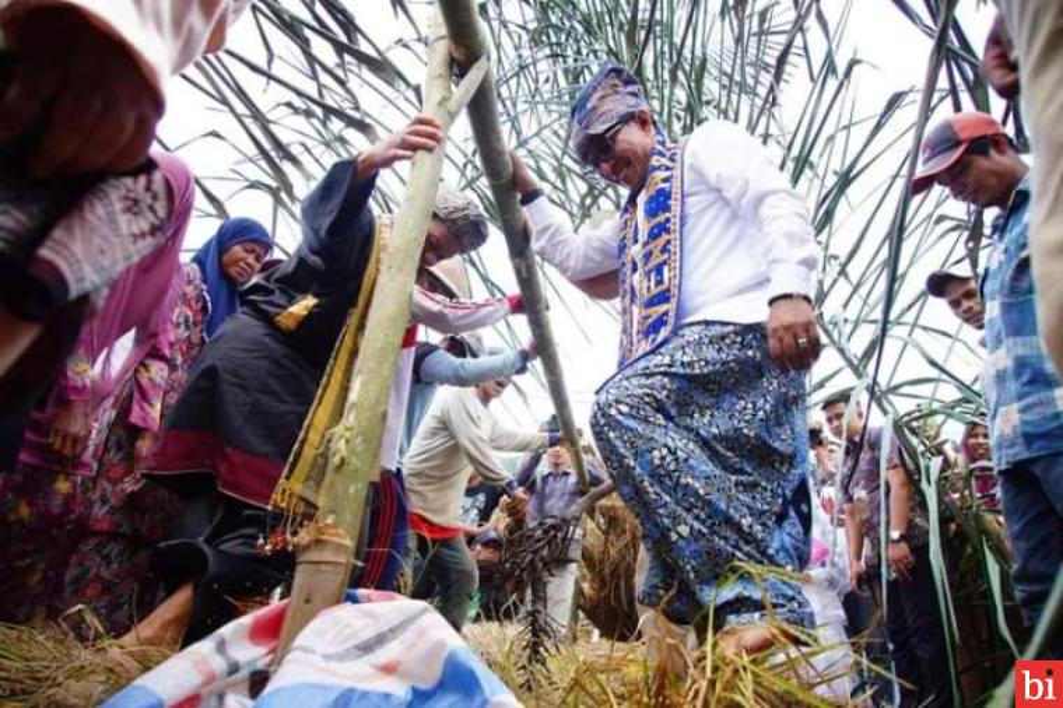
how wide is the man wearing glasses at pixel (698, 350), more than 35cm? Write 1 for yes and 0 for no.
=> 1
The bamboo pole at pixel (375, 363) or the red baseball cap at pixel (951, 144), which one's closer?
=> bamboo pole
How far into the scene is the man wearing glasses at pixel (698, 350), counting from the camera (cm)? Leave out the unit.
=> 252.3
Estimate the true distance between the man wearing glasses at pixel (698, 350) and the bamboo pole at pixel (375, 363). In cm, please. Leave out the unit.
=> 83.1
